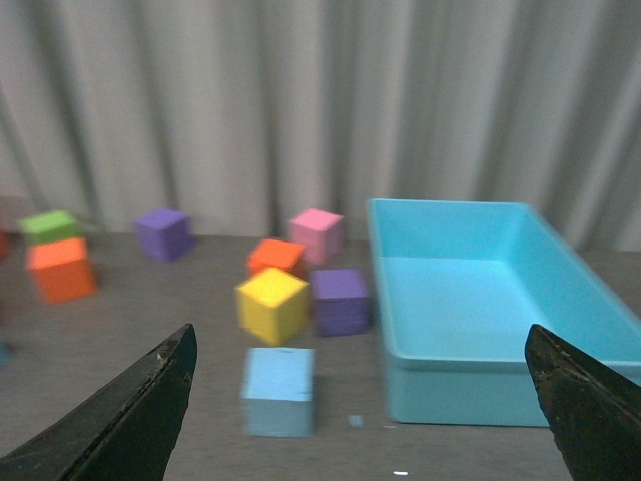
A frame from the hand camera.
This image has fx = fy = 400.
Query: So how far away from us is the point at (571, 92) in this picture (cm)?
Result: The depth is 60.0 centimeters.
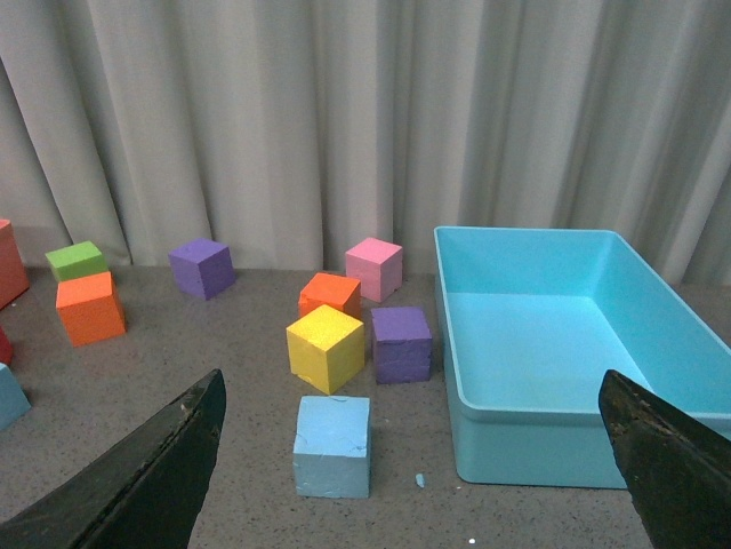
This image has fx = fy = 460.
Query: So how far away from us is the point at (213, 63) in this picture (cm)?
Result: The depth is 58.6 centimeters.
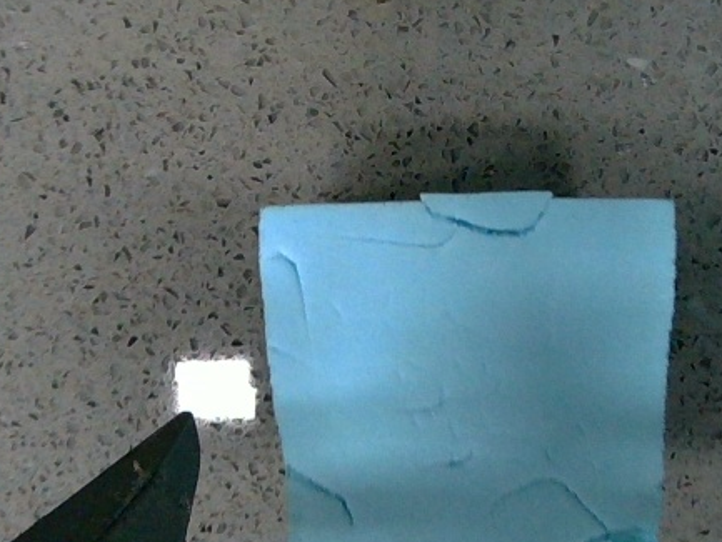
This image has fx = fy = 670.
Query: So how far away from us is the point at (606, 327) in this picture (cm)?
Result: The depth is 9.2 centimeters.
